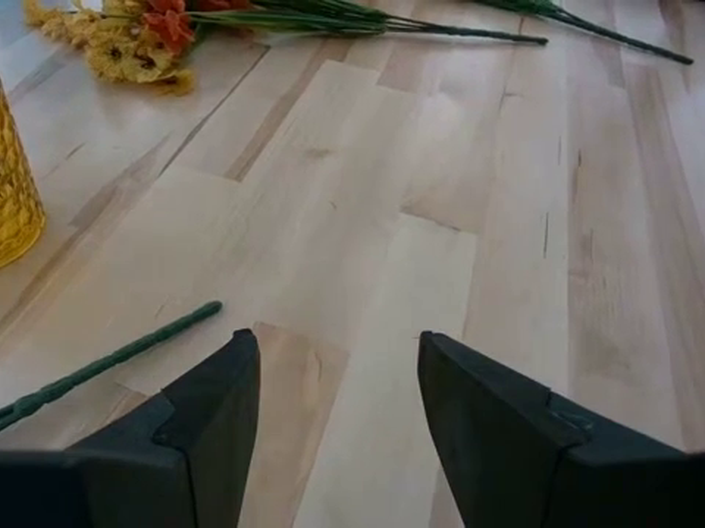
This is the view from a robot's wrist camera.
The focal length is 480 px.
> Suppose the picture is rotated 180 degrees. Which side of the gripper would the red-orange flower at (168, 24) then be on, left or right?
right
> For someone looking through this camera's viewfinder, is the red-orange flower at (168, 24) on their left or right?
left
